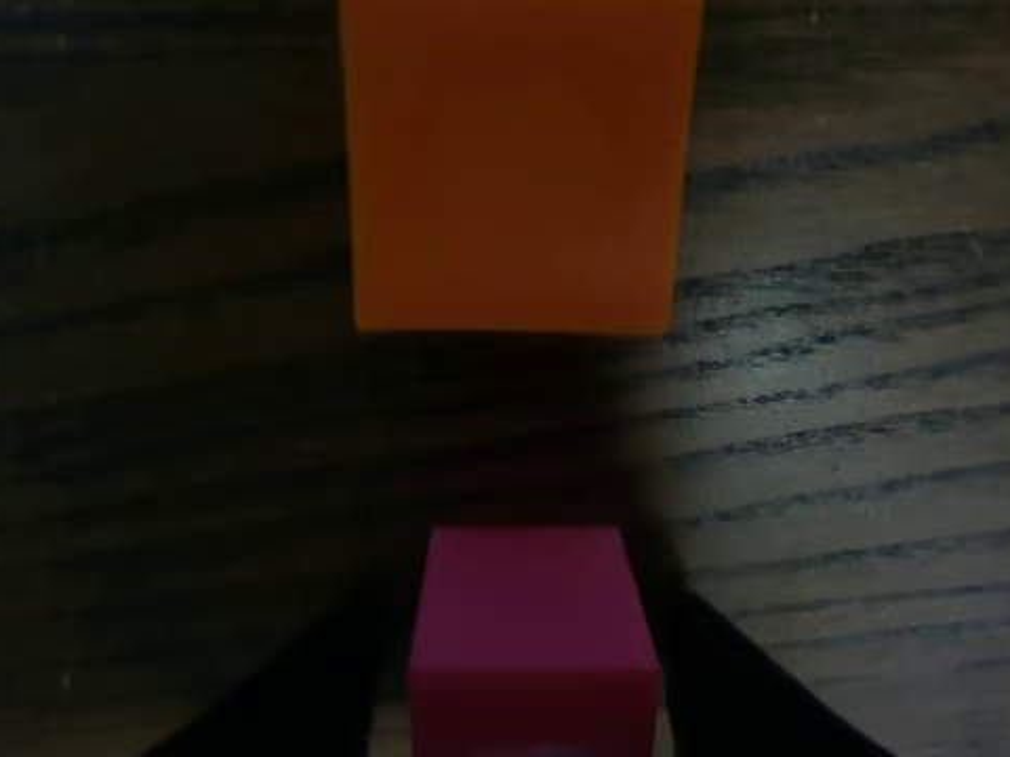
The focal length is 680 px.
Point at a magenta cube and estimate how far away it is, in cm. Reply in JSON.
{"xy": [533, 631], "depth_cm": 7.3}
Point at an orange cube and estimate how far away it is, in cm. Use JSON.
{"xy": [512, 169], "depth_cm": 5.3}
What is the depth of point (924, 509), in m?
0.093
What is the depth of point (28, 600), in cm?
9.4
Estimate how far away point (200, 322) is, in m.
0.082
